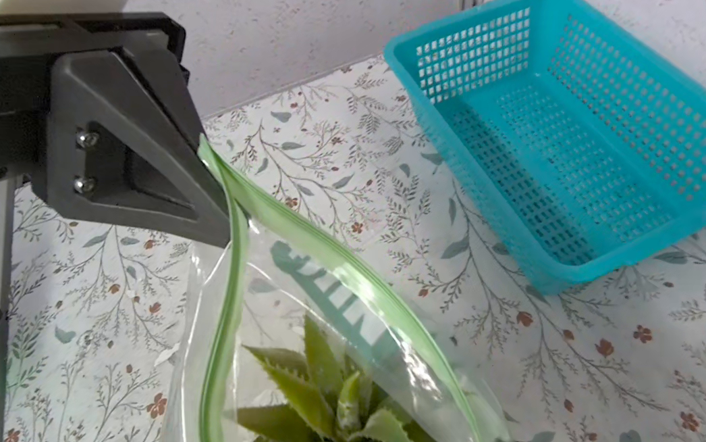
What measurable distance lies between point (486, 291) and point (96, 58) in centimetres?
38.7

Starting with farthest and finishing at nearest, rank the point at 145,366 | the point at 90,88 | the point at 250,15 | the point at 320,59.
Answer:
1. the point at 320,59
2. the point at 250,15
3. the point at 145,366
4. the point at 90,88

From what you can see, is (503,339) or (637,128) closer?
(503,339)

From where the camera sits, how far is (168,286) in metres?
0.516

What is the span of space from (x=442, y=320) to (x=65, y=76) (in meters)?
0.368

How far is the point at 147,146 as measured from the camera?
174 millimetres

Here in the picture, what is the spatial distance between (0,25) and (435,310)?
0.384 m

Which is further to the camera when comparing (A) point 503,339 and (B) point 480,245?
(B) point 480,245

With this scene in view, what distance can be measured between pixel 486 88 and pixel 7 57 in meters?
0.565

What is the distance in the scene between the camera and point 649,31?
19.08 inches

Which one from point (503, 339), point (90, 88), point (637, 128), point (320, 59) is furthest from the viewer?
point (320, 59)

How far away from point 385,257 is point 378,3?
435mm

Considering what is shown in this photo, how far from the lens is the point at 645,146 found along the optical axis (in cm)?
49.7

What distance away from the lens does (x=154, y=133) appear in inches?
6.84

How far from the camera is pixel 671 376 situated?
38.4cm

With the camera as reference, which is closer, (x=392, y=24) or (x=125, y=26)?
(x=125, y=26)

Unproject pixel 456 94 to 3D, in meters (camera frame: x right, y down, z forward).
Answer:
(0.145, -0.162, 0.610)

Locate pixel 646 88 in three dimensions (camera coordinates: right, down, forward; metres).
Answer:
(0.333, -0.140, 0.480)

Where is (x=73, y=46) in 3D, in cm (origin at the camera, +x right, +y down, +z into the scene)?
(-9.9, -5.8, 17.1)

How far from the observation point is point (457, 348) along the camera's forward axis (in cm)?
43.0

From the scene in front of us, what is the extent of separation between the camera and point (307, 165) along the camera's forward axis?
1.947 feet

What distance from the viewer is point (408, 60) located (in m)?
0.557
